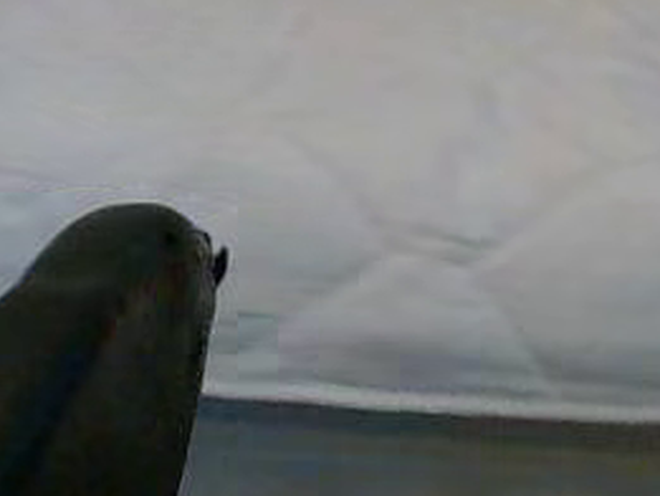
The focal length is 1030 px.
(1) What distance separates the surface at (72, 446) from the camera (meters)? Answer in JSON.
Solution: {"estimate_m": 0.072}
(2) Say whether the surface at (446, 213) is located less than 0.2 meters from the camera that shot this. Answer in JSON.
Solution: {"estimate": false}
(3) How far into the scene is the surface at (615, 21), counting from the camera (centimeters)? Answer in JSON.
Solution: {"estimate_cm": 60.0}
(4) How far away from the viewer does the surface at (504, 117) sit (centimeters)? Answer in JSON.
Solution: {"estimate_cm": 50.5}
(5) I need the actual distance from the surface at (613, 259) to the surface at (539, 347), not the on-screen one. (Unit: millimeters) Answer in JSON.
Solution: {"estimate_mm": 52}
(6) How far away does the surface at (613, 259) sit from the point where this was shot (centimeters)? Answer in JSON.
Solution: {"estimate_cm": 44.3}
